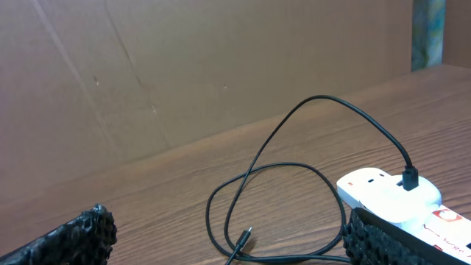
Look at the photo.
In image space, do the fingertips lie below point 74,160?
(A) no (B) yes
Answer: B
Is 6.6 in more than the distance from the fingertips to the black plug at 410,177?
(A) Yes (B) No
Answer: B
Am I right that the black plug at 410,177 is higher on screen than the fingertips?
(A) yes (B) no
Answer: A
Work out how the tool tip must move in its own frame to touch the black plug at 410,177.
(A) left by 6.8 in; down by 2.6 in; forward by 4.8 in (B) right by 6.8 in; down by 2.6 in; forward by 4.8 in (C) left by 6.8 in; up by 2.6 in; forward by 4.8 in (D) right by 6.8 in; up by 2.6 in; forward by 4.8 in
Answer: B
